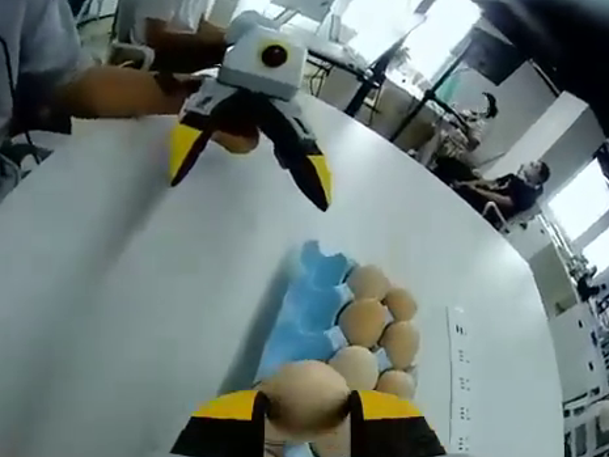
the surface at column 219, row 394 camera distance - 171 mm
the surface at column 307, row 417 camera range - 92 mm
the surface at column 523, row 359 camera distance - 401 mm
